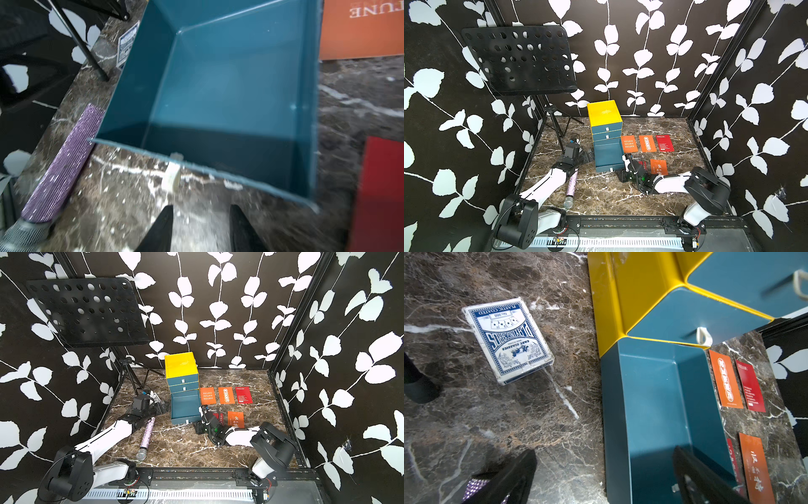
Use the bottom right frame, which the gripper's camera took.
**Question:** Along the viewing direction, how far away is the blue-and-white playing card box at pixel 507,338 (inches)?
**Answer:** Estimated at 7 inches.

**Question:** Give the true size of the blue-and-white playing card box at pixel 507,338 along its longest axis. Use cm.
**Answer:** I'd say 9 centimeters.

